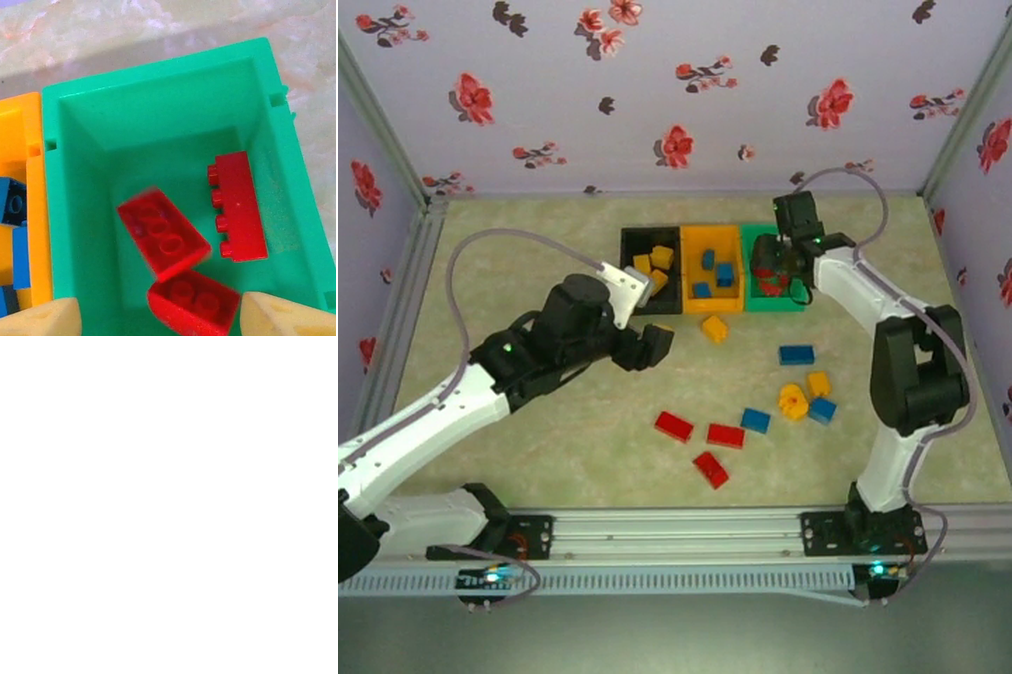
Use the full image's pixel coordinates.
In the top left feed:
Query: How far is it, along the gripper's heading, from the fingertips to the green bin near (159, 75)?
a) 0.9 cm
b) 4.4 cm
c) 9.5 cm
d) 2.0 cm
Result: c
